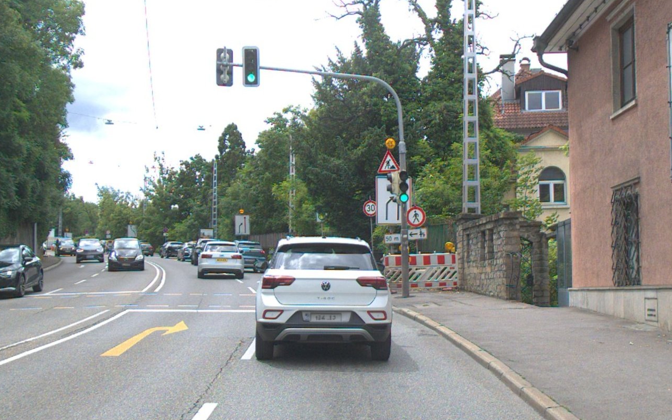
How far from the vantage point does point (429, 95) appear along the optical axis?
35378mm

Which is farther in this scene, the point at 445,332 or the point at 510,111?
the point at 510,111

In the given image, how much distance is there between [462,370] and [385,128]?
2365cm

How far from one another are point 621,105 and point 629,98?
245 millimetres

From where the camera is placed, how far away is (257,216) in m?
71.3

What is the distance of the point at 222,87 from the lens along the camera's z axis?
75.3ft

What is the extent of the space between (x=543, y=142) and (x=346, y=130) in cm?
946

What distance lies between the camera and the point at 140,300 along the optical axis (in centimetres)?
2231

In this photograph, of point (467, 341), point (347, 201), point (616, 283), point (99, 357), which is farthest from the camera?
point (347, 201)

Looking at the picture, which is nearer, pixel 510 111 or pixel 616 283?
pixel 616 283

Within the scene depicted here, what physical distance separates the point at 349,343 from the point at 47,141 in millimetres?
39629

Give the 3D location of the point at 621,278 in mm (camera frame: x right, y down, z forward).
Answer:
(5144, 1164, 15086)

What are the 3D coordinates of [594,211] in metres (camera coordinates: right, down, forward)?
(5.12, 0.02, 16.70)

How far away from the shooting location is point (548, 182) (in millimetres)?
39235

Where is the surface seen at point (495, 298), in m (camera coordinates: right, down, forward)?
(3.91, 2.06, 20.59)

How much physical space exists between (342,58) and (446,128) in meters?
5.53

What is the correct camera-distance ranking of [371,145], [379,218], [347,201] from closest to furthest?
[379,218]
[371,145]
[347,201]

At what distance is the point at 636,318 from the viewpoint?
14049 millimetres

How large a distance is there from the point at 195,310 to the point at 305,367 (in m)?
8.80

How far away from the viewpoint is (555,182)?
3915 cm

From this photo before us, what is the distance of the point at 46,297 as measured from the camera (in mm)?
25099

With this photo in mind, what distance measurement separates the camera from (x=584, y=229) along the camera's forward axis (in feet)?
56.7

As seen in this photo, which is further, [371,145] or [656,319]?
[371,145]
